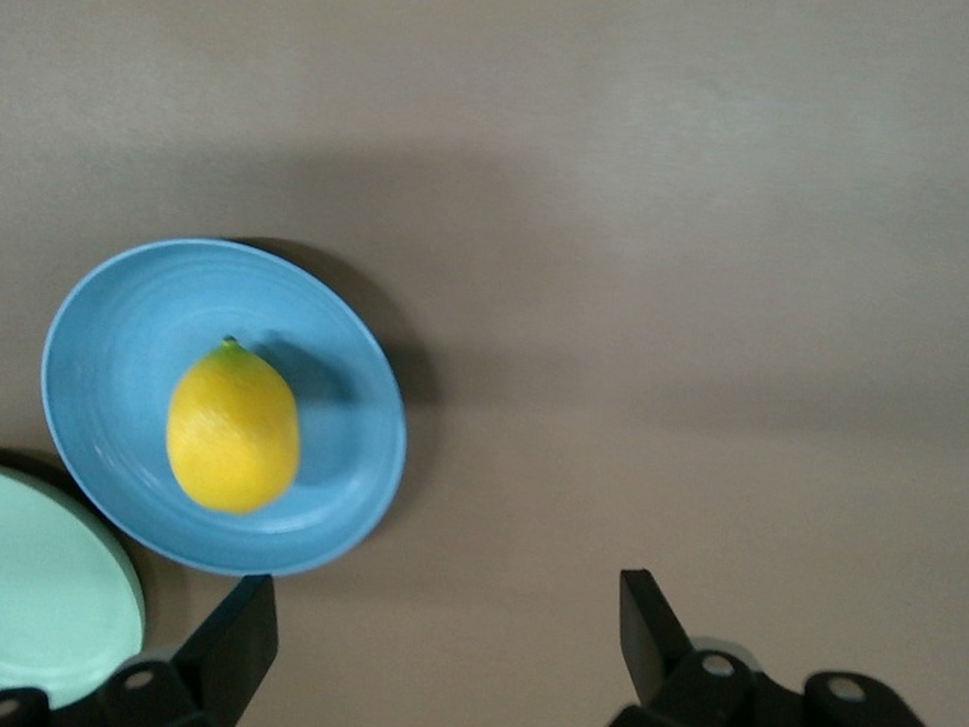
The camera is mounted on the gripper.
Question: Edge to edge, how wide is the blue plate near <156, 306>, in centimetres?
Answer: Maybe 19.8 cm.

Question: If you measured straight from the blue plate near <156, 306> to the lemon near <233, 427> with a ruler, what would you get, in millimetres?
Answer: The distance is about 89 mm.

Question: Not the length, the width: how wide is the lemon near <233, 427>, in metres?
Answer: That'd be about 0.075 m.

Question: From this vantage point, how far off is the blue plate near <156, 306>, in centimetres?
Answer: 31.1 cm from the camera.

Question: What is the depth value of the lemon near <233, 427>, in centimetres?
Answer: It's 27.9 cm away.

